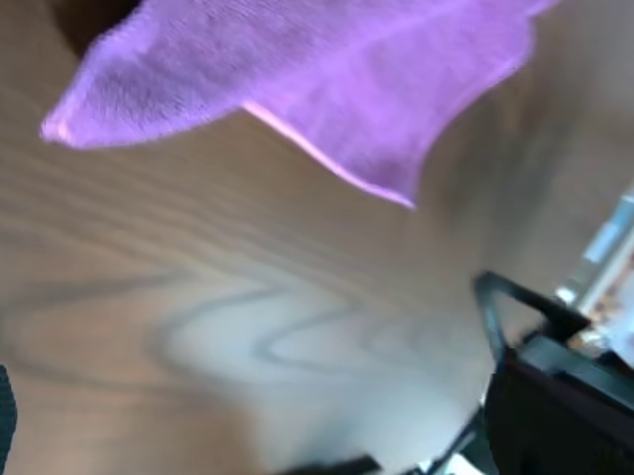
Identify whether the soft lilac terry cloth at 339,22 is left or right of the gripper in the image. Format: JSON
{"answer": "right"}
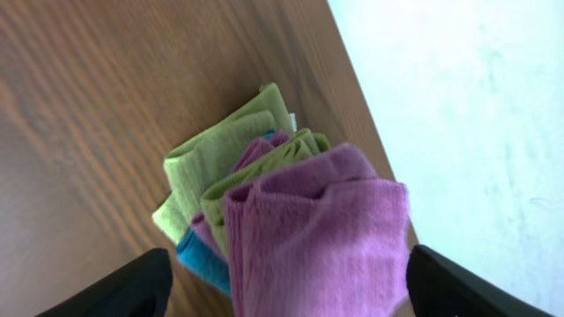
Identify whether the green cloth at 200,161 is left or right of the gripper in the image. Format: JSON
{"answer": "left"}
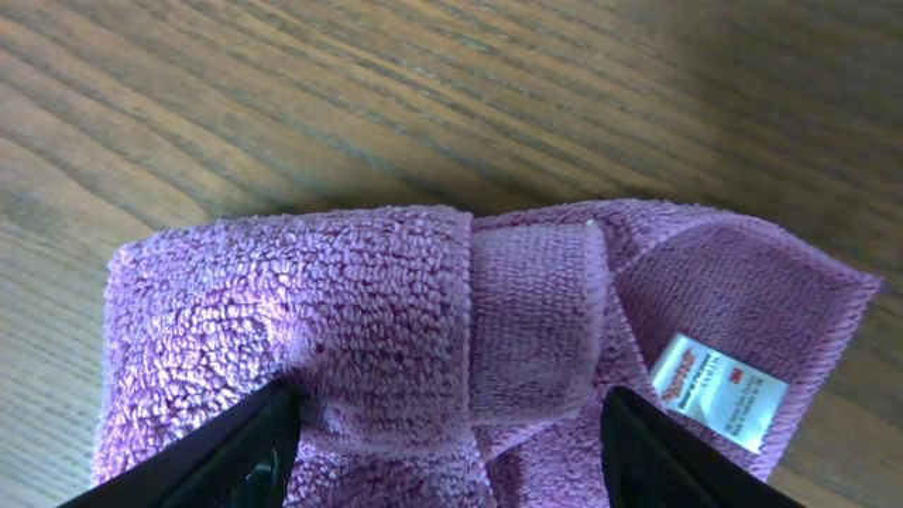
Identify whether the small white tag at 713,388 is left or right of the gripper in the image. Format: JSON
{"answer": "right"}
